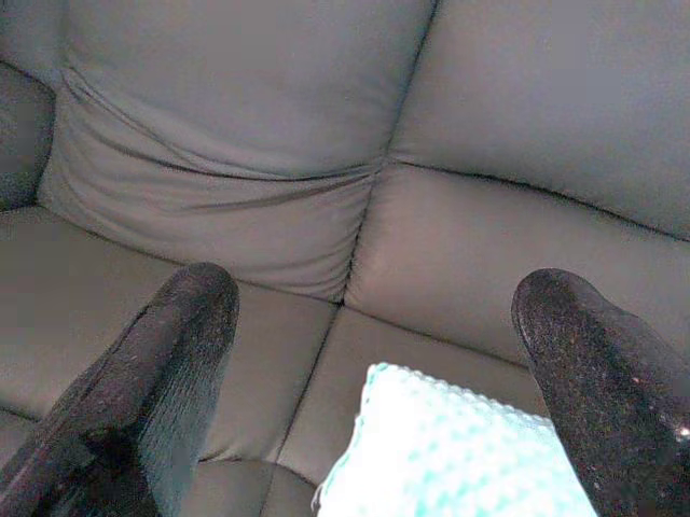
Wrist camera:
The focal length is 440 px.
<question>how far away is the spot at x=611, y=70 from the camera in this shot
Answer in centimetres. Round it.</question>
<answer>roughly 54 centimetres</answer>
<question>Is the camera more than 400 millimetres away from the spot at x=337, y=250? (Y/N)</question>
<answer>Y</answer>
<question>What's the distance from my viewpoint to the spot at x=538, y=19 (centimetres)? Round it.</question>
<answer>roughly 55 centimetres</answer>
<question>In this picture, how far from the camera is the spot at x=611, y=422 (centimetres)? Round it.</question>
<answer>roughly 7 centimetres</answer>
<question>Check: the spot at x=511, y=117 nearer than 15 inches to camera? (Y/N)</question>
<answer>N</answer>
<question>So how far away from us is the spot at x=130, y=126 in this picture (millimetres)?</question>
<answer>roughly 620 millimetres</answer>
